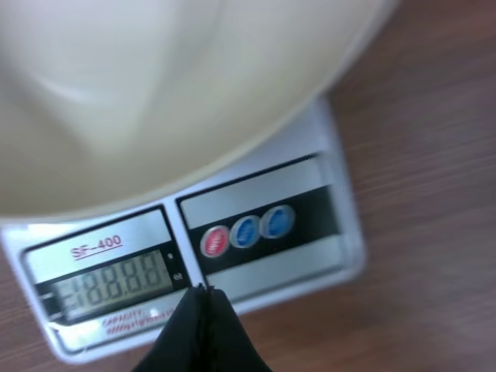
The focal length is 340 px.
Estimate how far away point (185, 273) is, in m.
0.153
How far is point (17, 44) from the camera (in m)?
0.140
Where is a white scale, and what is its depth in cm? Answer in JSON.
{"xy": [253, 234], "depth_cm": 15.1}
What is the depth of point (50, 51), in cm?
14.2
